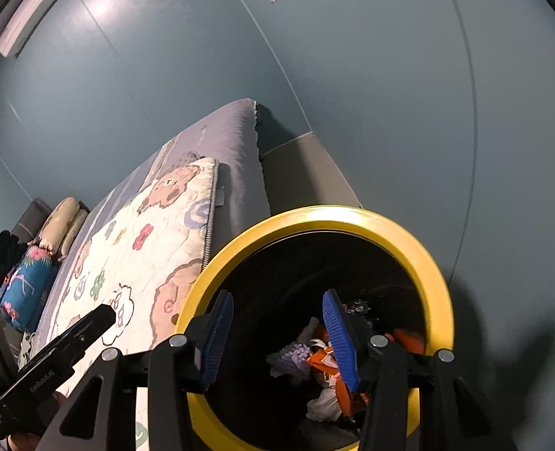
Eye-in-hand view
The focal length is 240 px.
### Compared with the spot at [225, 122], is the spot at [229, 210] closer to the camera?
yes

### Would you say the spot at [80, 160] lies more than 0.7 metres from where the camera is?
yes

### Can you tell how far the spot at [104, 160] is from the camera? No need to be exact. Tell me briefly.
About 1.52 metres from the camera.

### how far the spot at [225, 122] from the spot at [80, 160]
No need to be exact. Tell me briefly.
approx 1.51 metres

